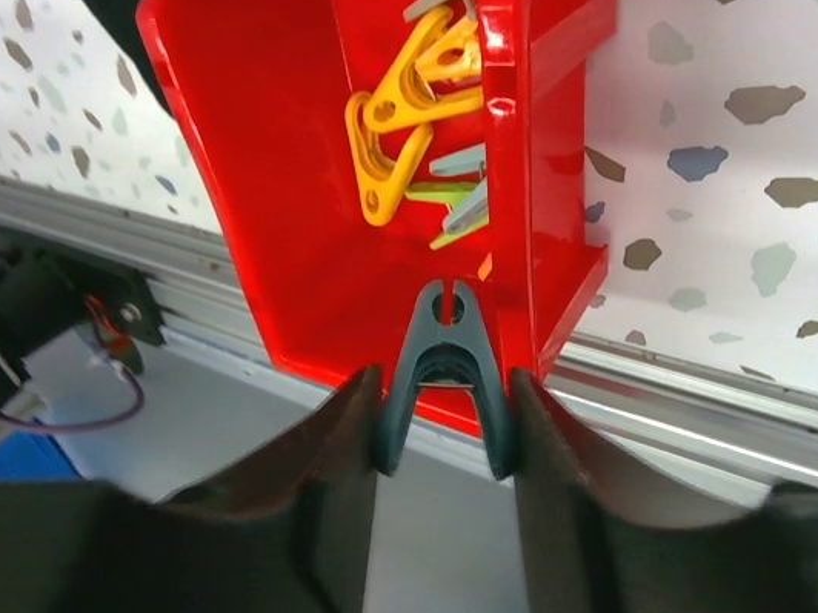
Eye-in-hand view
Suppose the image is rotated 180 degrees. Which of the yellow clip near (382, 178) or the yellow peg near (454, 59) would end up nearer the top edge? the yellow clip
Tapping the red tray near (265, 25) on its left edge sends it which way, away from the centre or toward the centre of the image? toward the centre
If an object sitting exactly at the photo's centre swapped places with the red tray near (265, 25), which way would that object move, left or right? left
